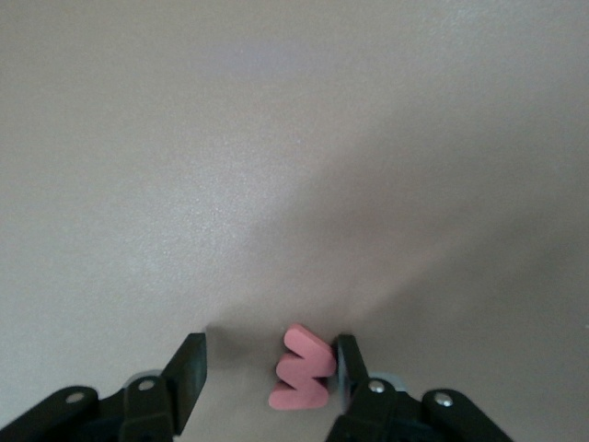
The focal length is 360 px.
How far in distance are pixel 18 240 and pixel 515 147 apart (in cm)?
22.8

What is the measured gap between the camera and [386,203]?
0.15 meters

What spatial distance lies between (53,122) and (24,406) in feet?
0.45

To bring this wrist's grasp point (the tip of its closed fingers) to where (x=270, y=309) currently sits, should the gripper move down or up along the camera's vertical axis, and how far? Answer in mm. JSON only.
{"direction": "up", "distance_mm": 21}

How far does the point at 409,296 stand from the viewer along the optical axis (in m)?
0.15

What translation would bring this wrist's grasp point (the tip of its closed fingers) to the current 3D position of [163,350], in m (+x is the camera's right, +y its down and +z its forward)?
(-0.051, -0.001, 0.000)

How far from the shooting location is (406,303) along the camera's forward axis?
15.2cm

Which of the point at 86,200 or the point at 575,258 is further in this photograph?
the point at 86,200

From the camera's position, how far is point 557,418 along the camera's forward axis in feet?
0.48

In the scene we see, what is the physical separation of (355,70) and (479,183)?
7.0 centimetres

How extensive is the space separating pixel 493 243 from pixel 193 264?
130 millimetres

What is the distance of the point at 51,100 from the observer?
6.50 inches

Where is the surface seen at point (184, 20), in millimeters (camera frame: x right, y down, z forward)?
(-50, -90, 157)

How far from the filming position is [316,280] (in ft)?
0.51

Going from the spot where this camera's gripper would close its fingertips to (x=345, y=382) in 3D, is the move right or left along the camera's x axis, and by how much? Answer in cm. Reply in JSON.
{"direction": "right", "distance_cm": 2.9}

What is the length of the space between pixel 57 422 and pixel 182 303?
0.228ft

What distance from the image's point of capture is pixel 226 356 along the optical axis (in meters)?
0.16

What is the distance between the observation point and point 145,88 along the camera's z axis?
0.525 feet

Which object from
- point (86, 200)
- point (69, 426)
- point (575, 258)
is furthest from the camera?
point (86, 200)

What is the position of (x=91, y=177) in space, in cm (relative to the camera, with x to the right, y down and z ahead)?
(-9.5, -2.1, 16.4)

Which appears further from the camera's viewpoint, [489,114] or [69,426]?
[489,114]

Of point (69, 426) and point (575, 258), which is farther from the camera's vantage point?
point (575, 258)

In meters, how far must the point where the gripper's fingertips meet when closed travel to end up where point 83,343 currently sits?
0.09

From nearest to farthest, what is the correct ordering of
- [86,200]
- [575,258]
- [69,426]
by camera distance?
[69,426] < [575,258] < [86,200]

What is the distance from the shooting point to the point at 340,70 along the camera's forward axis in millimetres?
151

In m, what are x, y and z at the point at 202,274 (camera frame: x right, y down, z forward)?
(-0.042, 0.024, 0.161)
